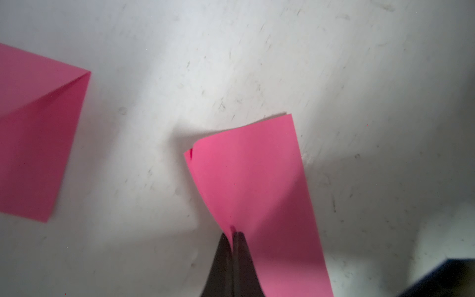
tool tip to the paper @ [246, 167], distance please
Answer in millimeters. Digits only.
40

